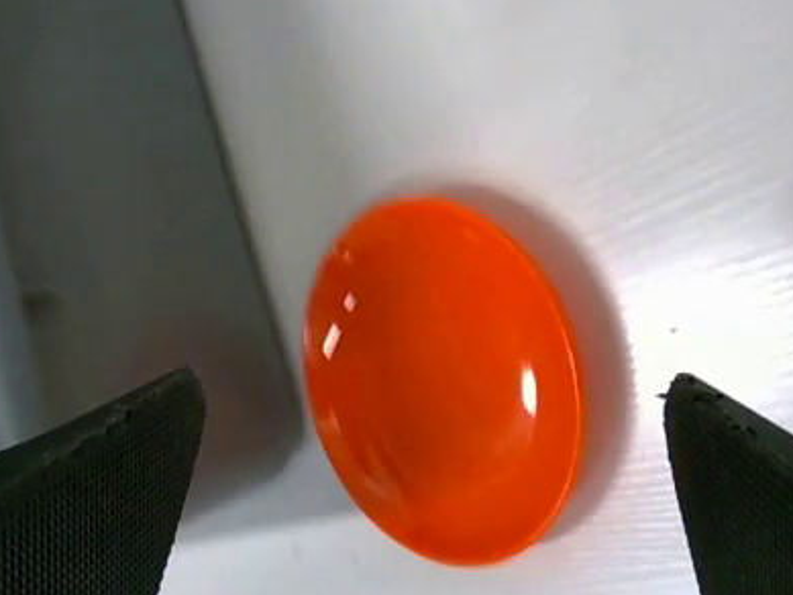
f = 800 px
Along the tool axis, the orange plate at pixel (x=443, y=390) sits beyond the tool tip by ten centimetres.
